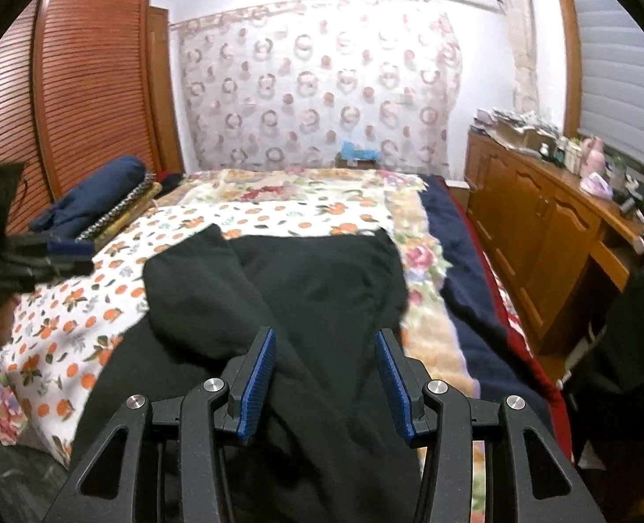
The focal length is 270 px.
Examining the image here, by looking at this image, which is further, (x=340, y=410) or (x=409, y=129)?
(x=409, y=129)

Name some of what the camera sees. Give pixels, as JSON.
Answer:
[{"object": "bed", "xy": [57, 332]}]

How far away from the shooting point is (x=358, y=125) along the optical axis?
1.93 meters

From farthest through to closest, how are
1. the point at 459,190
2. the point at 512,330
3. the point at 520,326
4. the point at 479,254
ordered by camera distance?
the point at 459,190 > the point at 479,254 > the point at 520,326 > the point at 512,330

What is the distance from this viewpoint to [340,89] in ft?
5.84

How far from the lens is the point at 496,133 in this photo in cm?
138.1

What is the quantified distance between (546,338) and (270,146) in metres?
2.30

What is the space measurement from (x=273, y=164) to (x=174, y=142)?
37.64 inches

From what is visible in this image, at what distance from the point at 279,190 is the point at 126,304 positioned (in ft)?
3.65

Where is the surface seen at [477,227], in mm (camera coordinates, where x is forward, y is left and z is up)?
(1781, -1154, 259)

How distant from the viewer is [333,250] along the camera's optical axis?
0.29 meters

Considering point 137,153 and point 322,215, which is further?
point 137,153

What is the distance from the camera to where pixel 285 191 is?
4.202ft

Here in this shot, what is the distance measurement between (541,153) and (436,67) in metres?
1.02

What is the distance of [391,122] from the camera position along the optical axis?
1.86 m

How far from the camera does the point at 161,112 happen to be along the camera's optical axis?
172.0 cm

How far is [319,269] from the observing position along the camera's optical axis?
266 millimetres

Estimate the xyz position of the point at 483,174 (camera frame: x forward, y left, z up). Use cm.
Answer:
(163.6, -115.2, 62.3)
